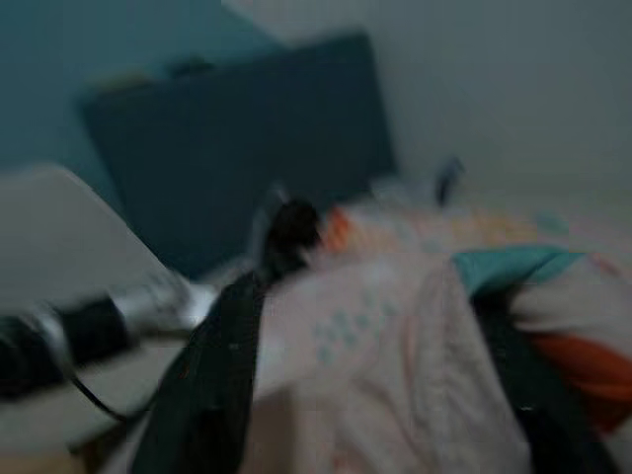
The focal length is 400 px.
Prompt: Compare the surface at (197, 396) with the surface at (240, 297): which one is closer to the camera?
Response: The surface at (197, 396), I think.

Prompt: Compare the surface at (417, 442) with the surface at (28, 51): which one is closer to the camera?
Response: The surface at (417, 442), I think.

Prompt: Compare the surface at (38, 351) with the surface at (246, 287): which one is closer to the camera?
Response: The surface at (246, 287), I think.

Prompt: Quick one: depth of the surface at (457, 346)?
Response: I'd say 74 mm.

